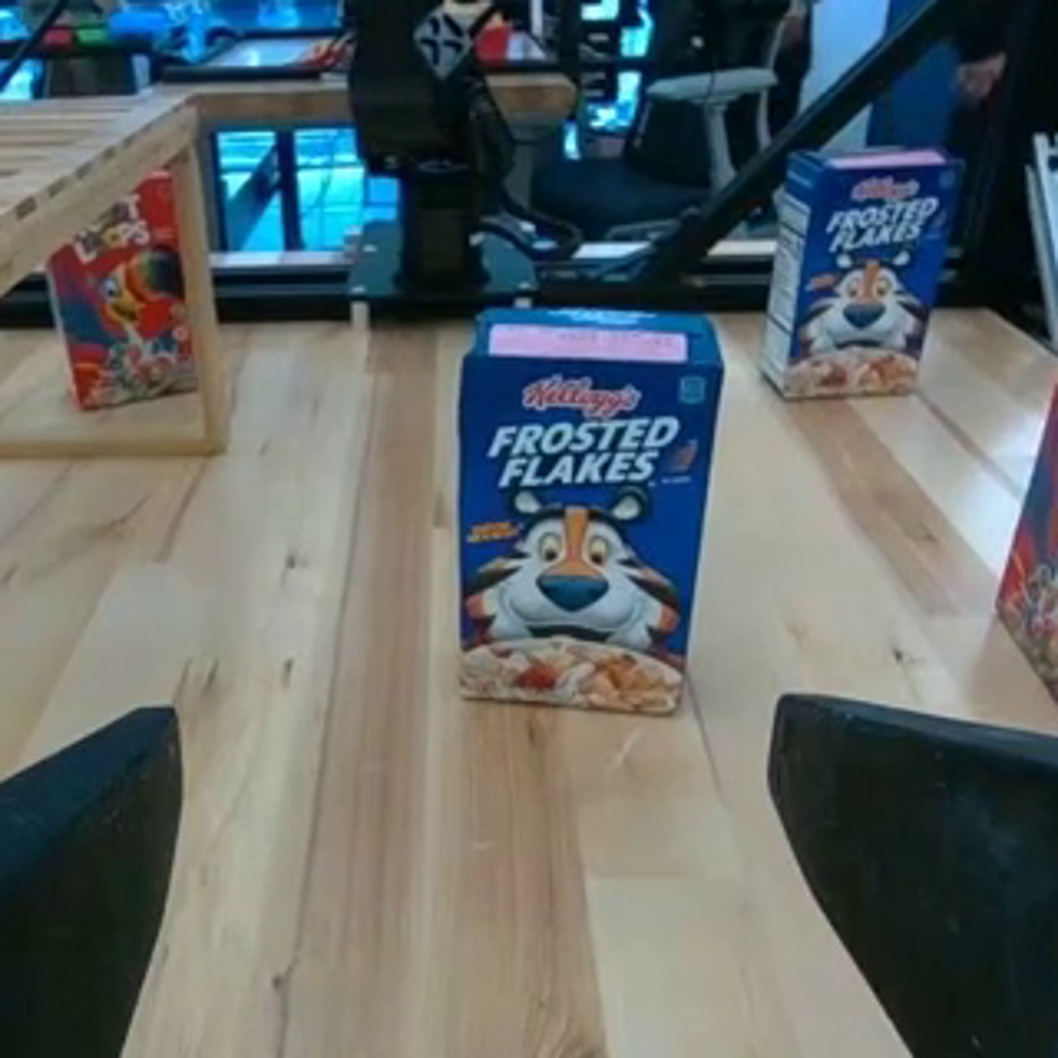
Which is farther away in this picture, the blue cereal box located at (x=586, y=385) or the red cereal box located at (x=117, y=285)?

red cereal box

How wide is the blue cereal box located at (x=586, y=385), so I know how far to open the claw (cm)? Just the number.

7.4

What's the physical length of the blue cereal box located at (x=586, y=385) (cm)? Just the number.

13.1

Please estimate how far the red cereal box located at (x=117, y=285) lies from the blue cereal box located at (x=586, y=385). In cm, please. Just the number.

36.5

